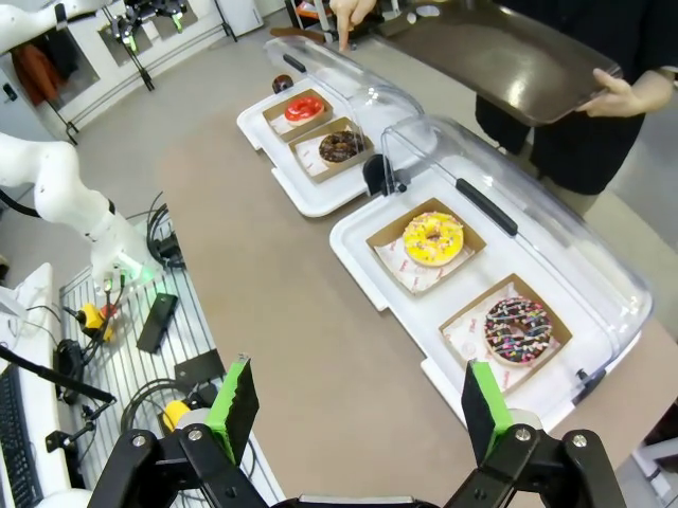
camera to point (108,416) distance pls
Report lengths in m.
0.735
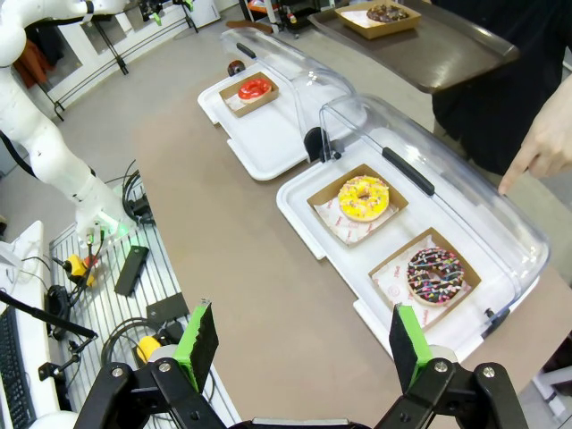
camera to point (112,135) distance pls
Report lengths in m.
2.509
